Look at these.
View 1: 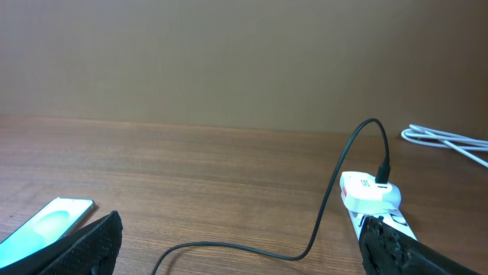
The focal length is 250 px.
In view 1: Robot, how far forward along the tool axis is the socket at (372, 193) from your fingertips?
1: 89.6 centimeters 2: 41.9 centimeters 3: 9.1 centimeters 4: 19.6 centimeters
4

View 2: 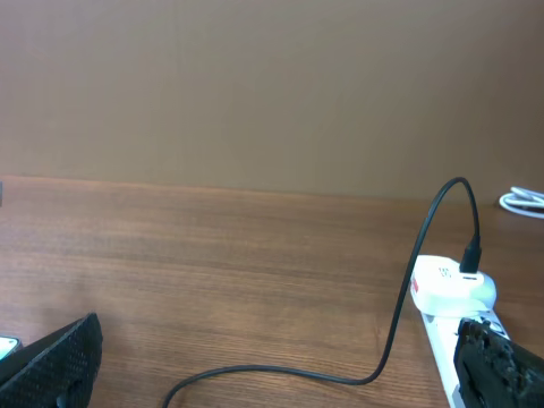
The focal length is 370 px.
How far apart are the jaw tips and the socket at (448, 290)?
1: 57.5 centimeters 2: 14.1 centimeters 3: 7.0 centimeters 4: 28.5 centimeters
4

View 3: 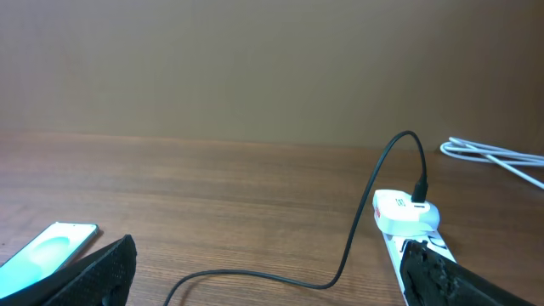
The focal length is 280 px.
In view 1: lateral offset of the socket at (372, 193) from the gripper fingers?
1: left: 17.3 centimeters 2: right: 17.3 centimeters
2

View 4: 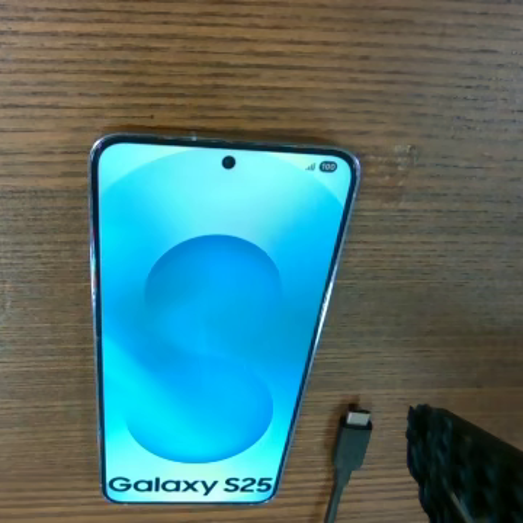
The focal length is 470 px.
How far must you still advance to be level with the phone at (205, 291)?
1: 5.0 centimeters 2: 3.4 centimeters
1

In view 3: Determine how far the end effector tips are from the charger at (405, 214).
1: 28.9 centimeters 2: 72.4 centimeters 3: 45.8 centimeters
1

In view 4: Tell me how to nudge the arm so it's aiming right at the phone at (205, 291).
right: 0.3 centimeters, then up: 0.4 centimeters

